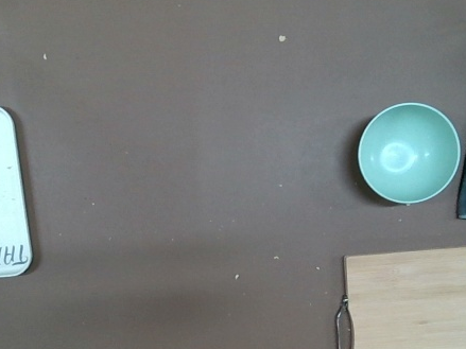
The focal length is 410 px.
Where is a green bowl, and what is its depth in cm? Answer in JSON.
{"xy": [409, 147], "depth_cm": 58.4}
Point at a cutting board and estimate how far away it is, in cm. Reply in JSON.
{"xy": [437, 330], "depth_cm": 60.2}
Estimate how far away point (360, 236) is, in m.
0.612
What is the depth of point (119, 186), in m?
0.630
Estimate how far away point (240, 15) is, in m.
0.598
